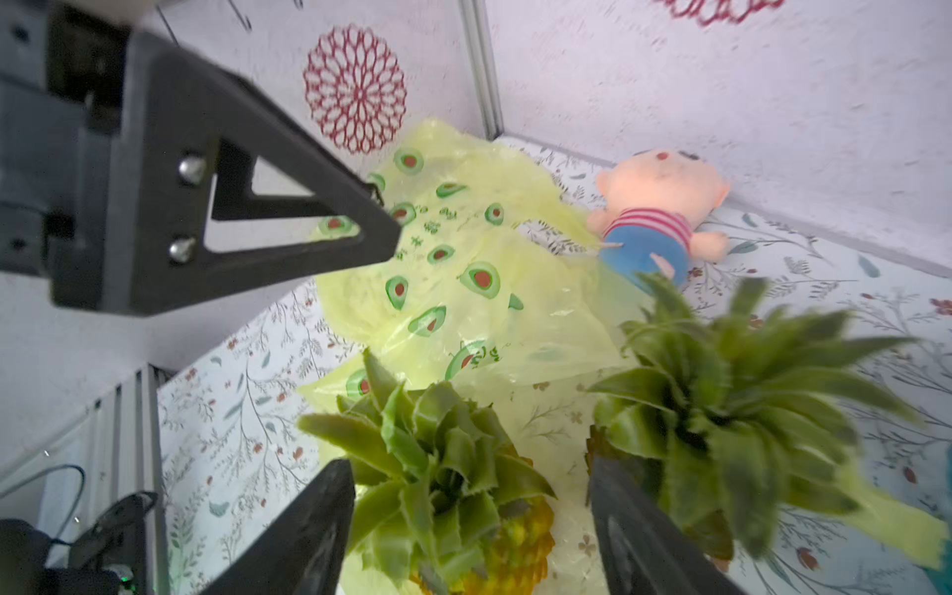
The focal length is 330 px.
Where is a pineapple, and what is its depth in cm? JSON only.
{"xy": [451, 525], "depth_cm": 13.2}
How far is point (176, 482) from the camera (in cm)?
38.6
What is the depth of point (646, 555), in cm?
6.8
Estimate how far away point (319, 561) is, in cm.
7.9
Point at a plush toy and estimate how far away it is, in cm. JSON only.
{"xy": [662, 191], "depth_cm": 34.5}
